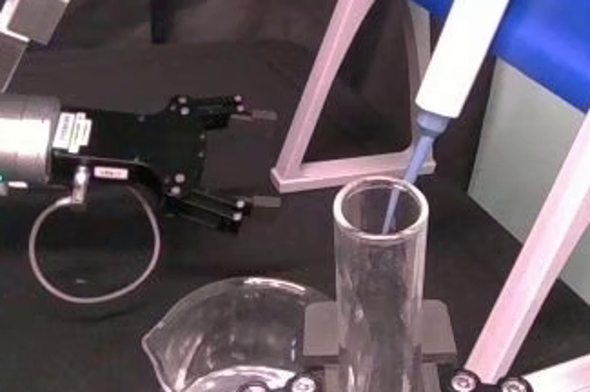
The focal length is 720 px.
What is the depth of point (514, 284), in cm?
39.7
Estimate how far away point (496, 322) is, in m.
0.404
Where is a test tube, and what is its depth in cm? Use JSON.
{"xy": [378, 265], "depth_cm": 12.8}
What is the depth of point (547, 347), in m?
0.514
